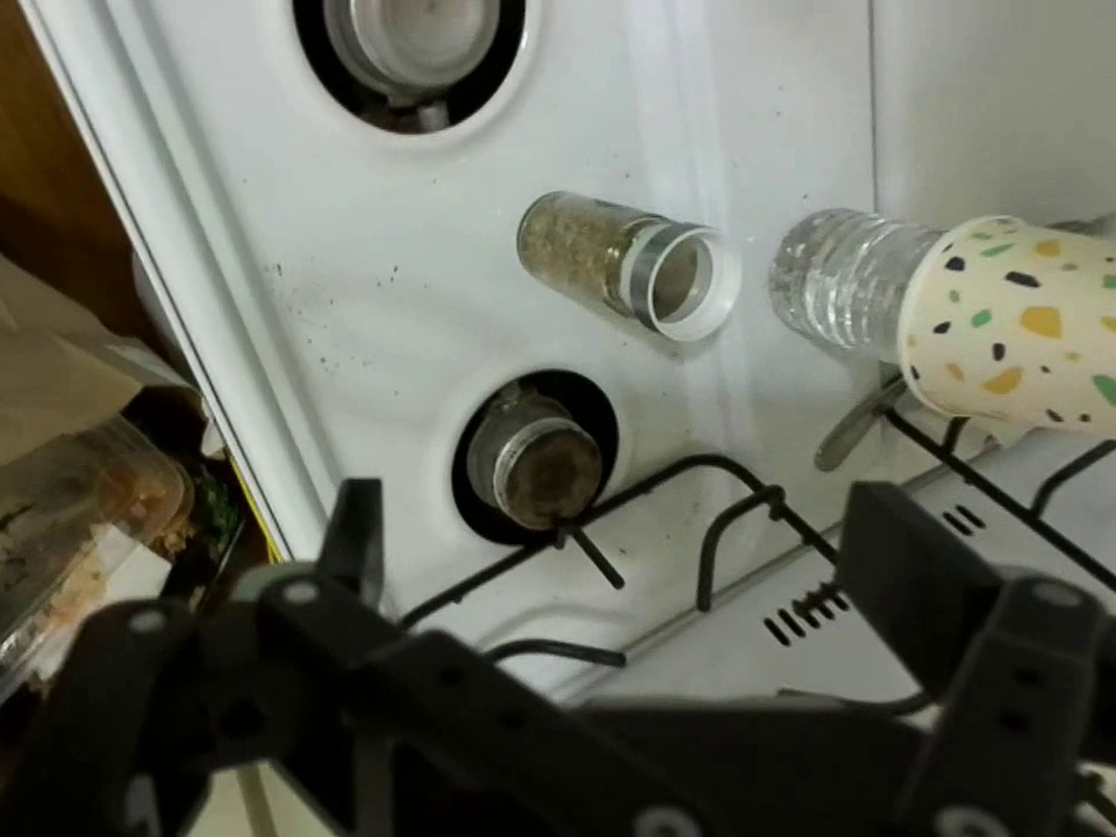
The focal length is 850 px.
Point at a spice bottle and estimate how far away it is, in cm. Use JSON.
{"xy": [615, 257], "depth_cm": 34.1}
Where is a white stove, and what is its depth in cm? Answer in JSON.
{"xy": [417, 233], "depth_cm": 38.2}
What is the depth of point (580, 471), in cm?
44.2
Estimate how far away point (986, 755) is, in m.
0.079
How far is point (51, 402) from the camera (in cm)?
44.9
